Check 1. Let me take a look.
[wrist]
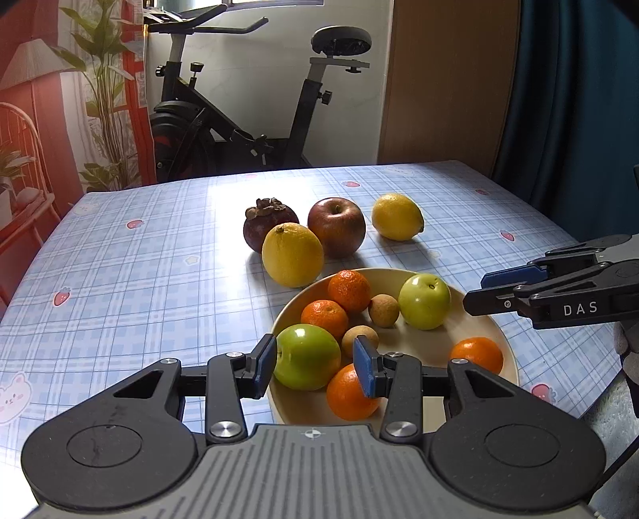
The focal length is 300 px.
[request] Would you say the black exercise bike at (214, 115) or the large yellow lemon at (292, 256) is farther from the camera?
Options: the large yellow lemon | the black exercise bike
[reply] the black exercise bike
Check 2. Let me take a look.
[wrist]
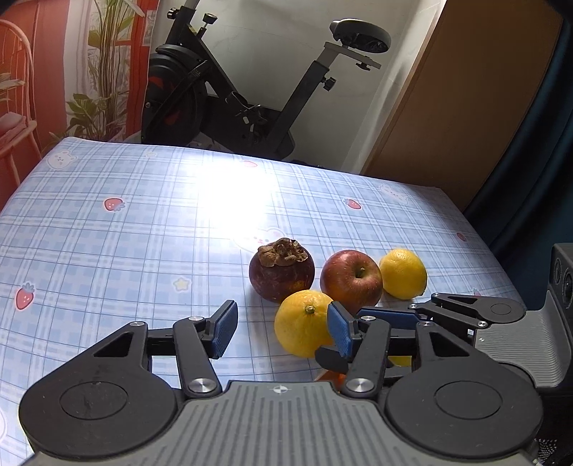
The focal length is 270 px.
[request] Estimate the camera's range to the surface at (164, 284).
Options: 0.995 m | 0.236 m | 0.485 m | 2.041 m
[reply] 0.236 m
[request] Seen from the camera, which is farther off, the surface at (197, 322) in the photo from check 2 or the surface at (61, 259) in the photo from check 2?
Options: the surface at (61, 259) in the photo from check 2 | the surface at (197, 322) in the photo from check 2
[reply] the surface at (61, 259) in the photo from check 2
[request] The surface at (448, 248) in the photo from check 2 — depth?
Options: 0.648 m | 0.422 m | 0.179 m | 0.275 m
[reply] 0.422 m
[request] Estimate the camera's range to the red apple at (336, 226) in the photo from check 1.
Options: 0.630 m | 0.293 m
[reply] 0.293 m
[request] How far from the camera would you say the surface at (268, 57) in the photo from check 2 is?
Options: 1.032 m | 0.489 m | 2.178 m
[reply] 1.032 m
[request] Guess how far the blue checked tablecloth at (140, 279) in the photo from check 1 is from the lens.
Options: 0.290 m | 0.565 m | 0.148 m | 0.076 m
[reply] 0.290 m
